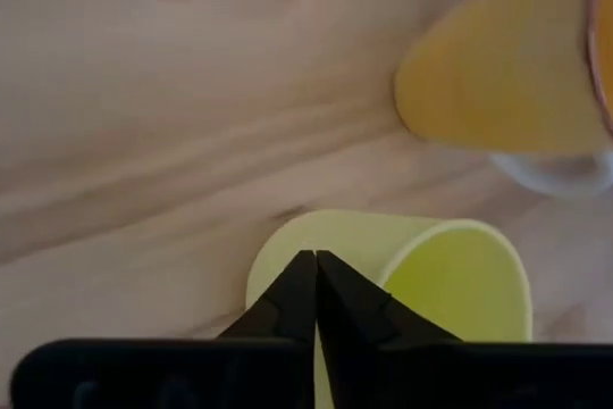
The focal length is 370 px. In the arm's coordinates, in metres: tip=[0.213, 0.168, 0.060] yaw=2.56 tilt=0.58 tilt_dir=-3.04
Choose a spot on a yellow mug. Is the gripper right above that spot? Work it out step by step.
Yellow mug: at (522, 75)
Where the gripper would land: (237, 249)
Offset right in the picture ≈ 0.088 m
Offset up in the picture ≈ 0.071 m
Picture right, in the arm's axes = (cos(yaw), sin(yaw)) = (cos(2.56), sin(2.56)) = (-0.836, 0.549)
Picture up, in the arm's axes = (-sin(yaw), cos(yaw)) = (-0.549, -0.836)
Move = offset right × picture right + offset up × picture up = 0.088 × (-0.836, 0.549) + 0.071 × (-0.549, -0.836) = (-0.113, -0.011) m
Goal = tip + move = (0.213, 0.168) + (-0.113, -0.011) = (0.100, 0.157) m
Length of the move = √((-0.113)² + (-0.011)²) = 0.114 m
Lined up (within 0.02 m)? 0.114 ≥ 0.02, so no
